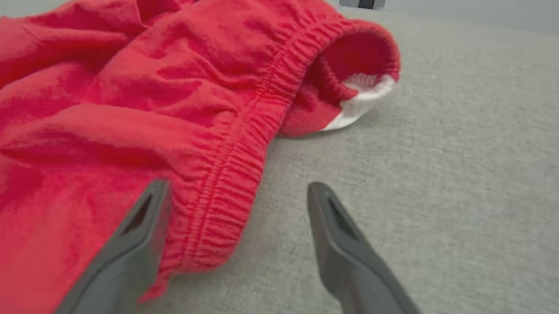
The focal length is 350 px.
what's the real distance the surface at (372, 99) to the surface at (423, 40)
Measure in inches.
5.1 in
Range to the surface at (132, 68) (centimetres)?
15.8 cm
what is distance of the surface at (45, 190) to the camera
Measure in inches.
5.2 in
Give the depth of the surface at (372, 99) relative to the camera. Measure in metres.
0.173 m
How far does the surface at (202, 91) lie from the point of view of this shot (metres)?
0.146 m
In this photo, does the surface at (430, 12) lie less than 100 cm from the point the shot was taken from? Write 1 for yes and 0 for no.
1
